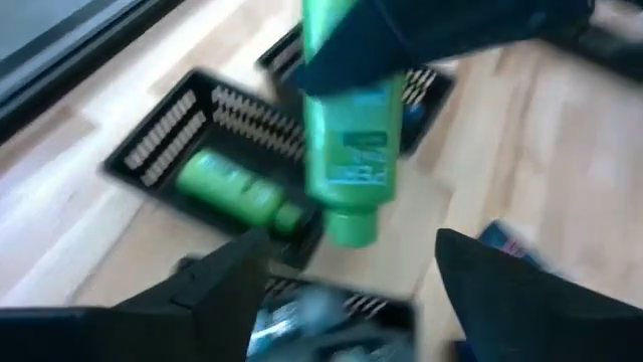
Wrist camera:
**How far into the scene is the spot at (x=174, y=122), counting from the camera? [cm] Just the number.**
26.1

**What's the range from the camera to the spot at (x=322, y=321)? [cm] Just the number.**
17.9

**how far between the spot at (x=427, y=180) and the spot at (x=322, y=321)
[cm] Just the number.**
18.7

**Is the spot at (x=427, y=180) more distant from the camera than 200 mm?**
Yes

